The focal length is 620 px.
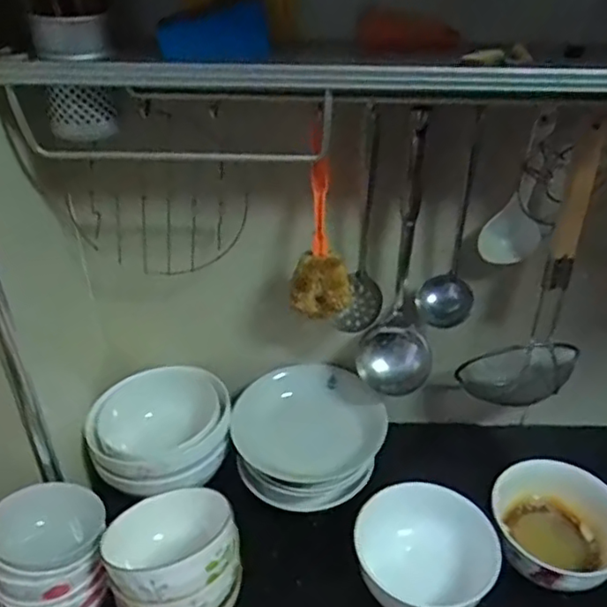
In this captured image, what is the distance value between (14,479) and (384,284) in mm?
546

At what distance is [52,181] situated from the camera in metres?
0.65

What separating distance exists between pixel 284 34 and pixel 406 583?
606 millimetres

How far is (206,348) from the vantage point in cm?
84.5

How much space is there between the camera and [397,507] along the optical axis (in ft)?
2.42

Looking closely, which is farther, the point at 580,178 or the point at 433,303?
the point at 433,303

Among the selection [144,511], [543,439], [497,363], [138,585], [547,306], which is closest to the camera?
[138,585]

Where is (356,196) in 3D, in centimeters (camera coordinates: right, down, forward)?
(5.9, -11.9, 69.0)

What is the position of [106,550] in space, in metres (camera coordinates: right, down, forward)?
(-0.199, 0.249, 0.631)

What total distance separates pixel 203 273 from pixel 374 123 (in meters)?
0.30

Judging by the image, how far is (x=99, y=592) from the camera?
65.0 centimetres

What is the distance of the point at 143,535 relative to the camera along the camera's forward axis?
0.65 meters

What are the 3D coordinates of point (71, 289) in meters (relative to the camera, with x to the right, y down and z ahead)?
(-0.296, -0.017, 0.796)

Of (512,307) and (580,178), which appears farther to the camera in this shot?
(512,307)

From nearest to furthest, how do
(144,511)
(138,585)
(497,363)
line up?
(138,585)
(144,511)
(497,363)

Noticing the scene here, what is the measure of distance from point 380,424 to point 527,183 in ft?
1.17

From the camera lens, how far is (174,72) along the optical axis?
1.729ft

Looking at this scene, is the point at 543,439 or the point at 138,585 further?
the point at 543,439

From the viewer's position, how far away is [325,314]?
727 mm

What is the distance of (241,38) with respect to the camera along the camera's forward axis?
1.822ft

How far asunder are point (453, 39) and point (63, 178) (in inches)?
16.36

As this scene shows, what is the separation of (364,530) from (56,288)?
0.48 metres

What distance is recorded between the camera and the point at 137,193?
2.180 feet
